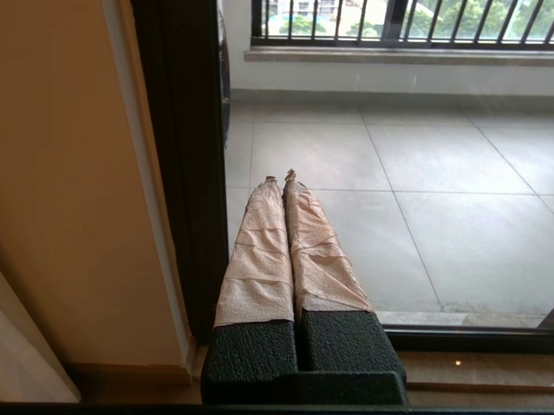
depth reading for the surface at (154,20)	421 millimeters
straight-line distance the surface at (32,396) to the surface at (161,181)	378 millimeters
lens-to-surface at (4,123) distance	376 millimeters
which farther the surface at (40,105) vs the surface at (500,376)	the surface at (500,376)
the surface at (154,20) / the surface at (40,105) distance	159 millimeters
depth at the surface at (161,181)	571 millimeters
